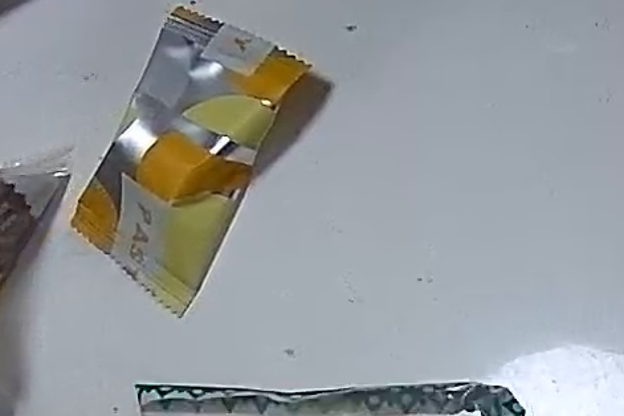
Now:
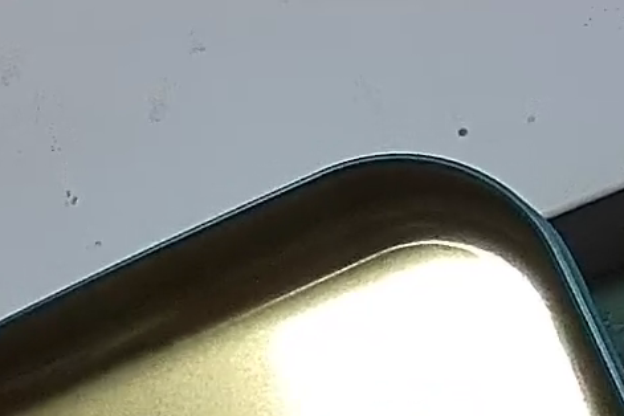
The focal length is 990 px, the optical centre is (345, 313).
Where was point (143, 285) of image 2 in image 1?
out of view
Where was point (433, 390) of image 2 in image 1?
out of view
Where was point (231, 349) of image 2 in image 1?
out of view
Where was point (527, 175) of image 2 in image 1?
out of view
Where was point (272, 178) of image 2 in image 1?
out of view
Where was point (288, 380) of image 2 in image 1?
out of view
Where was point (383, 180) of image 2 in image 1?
out of view
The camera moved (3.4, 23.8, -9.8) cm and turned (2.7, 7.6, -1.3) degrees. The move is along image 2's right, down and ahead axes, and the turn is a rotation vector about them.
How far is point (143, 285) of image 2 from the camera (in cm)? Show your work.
In image 1: out of view, so can't triangulate
Depth by eye ≈ 22.7 cm
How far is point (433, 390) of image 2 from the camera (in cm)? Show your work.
In image 1: out of view, so can't triangulate
Depth by eye ≈ 21.9 cm
